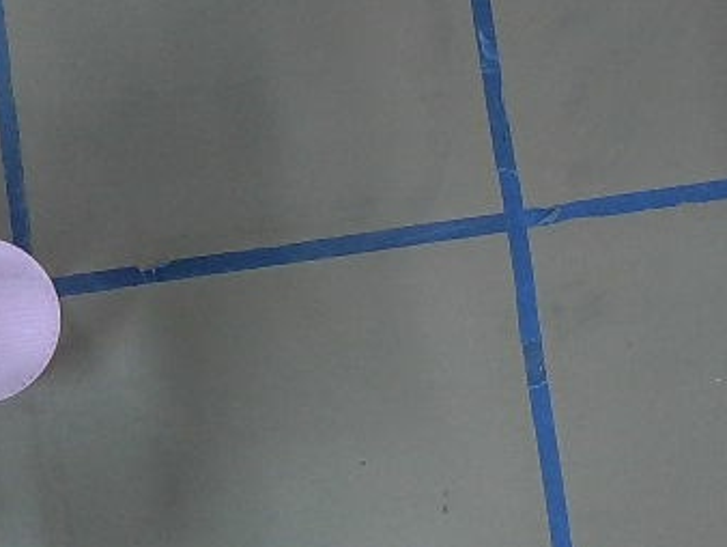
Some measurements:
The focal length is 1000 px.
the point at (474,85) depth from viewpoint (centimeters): 50.7
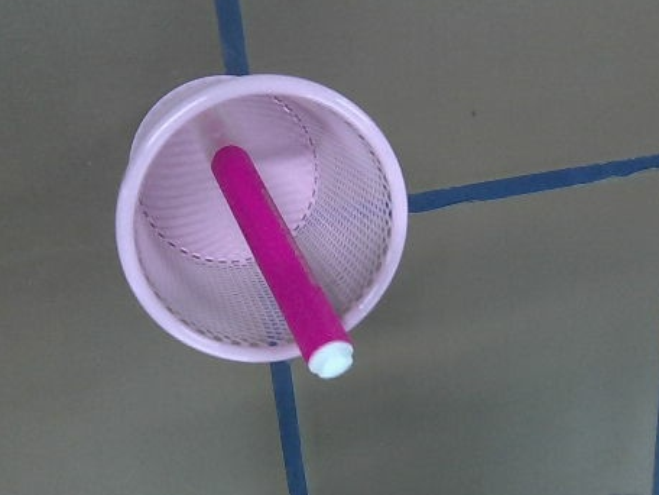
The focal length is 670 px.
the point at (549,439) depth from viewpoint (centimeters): 39.7
